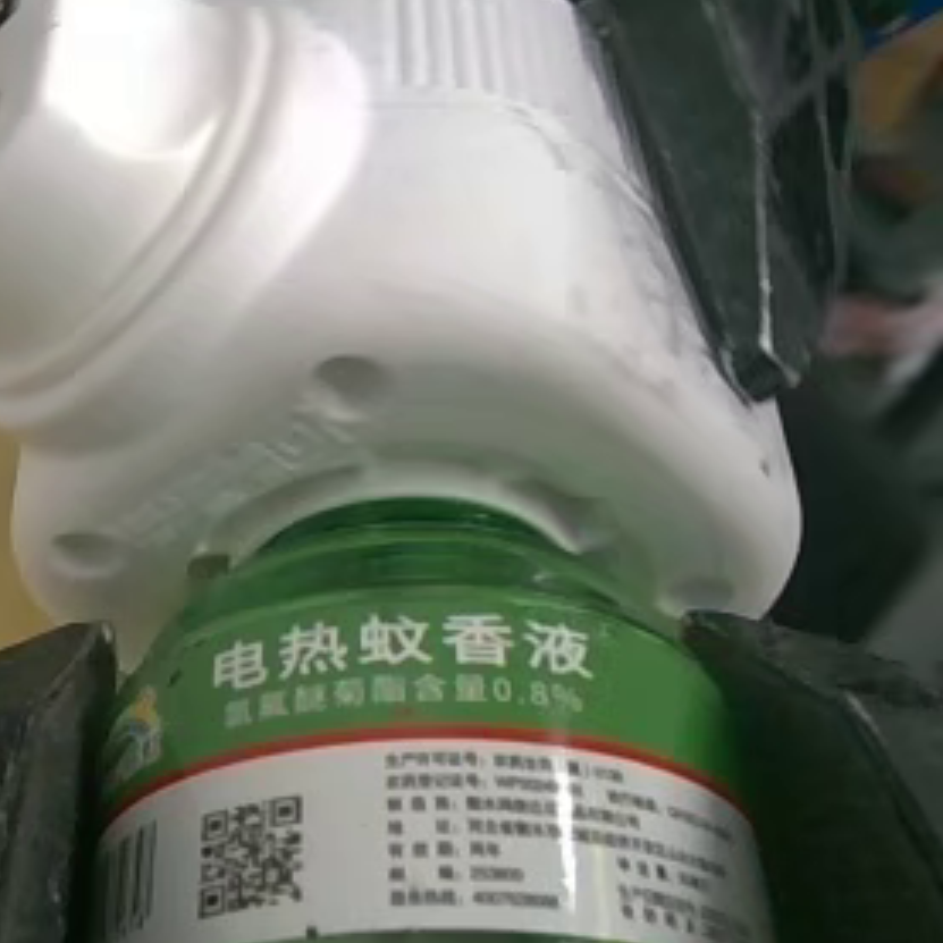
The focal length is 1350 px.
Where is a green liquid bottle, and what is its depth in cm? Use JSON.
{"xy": [430, 876], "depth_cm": 6.5}
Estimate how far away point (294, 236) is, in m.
0.084
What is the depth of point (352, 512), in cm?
8.8
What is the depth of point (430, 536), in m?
0.082
